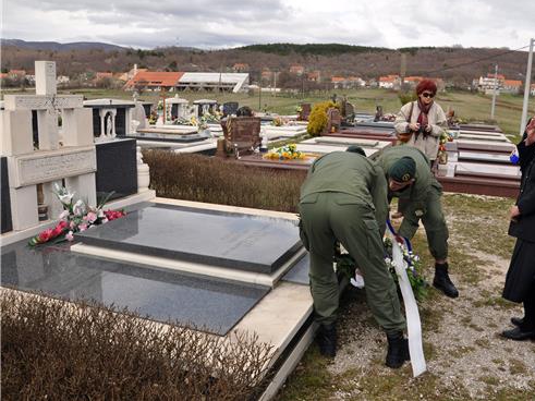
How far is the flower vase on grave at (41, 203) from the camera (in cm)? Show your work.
Endpoints: (41, 183), (43, 221)
Actual span ≈ 36.5 cm
Span in the image = √((43 − 41)² + (221 − 183)²) = 38 px
Focal length ≈ 520 px
Distance = focal length × actual span ÷ span in the image = 520 × 36.5 ÷ 38 = 499.5 cm
